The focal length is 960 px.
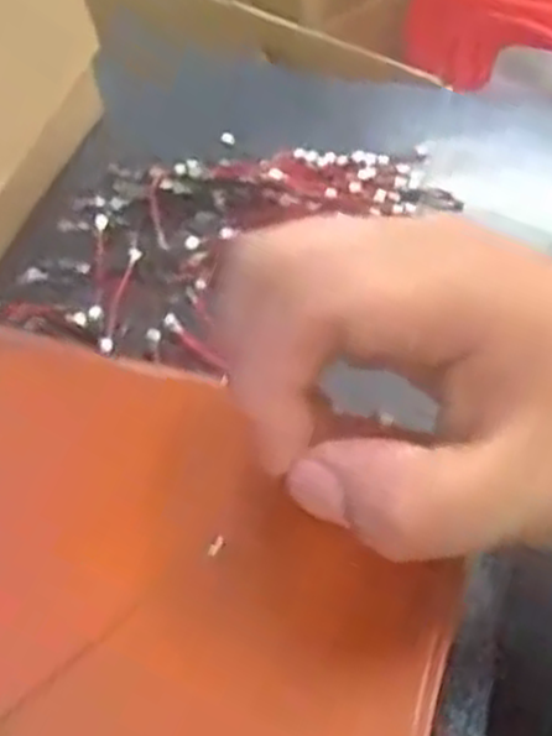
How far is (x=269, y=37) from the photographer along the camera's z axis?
99.3cm

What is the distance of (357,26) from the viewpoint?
1339 mm

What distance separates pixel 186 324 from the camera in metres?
0.435

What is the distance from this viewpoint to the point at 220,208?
1.541ft

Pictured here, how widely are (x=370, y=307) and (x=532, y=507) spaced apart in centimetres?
5.4

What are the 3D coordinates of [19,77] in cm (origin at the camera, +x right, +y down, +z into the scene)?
(-13.4, -15.3, 50.7)

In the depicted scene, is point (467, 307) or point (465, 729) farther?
point (465, 729)

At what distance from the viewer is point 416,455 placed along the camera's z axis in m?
0.195

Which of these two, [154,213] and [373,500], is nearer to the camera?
[373,500]

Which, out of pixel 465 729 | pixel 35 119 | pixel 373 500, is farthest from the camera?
pixel 35 119

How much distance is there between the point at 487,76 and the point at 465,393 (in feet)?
4.301

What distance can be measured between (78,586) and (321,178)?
254 mm

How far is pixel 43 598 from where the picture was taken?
0.288 m

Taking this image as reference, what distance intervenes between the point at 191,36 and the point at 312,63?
13.6cm

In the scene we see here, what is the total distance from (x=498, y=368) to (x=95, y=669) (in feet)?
0.504

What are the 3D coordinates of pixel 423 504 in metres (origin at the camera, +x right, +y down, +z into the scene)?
(0.030, 0.027, 0.192)

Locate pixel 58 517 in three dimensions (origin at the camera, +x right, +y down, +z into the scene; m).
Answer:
(-0.064, 0.044, 0.295)

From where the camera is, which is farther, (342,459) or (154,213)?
(154,213)

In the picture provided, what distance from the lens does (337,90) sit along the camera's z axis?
100.8 centimetres

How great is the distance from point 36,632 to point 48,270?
21.2 cm

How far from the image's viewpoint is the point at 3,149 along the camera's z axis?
1.757ft

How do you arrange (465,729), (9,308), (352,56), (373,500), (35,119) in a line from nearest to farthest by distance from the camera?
1. (373,500)
2. (465,729)
3. (9,308)
4. (35,119)
5. (352,56)

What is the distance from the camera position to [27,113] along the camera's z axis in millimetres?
521
